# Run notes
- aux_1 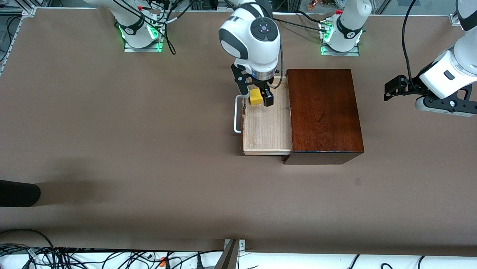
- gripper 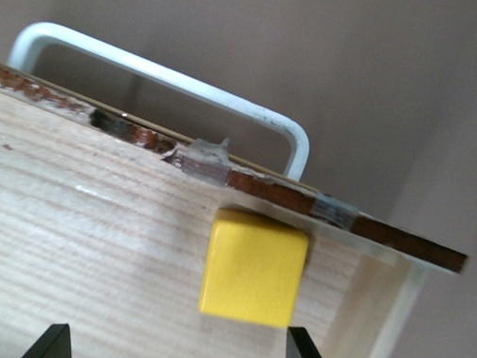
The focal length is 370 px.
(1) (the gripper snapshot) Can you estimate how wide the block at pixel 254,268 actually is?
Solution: Approximately 2.0 in.
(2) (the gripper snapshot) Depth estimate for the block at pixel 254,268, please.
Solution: The block at pixel 254,268 sits about 7.6 in away.
